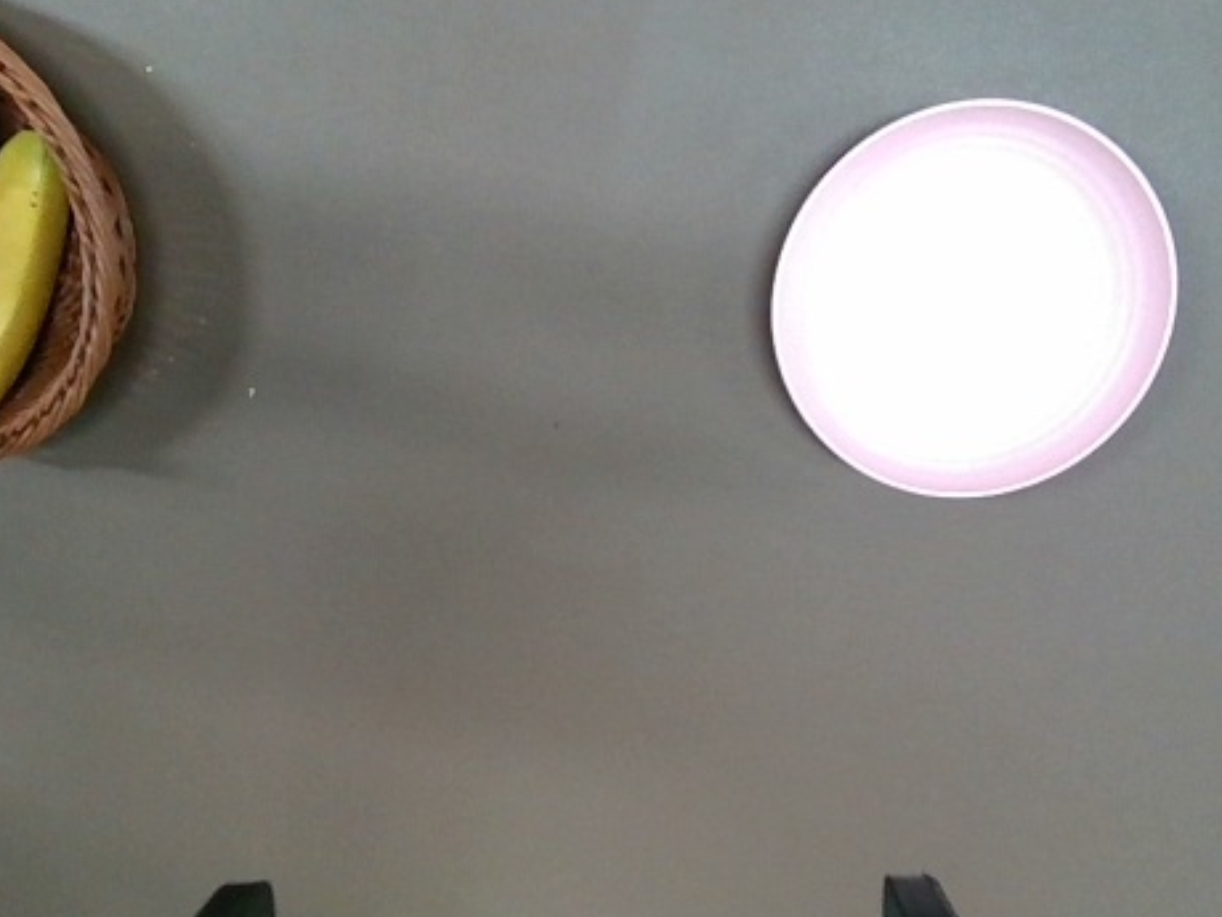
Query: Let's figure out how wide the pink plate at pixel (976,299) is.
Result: 7.7 inches
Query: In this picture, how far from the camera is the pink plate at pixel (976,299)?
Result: 20.4 inches
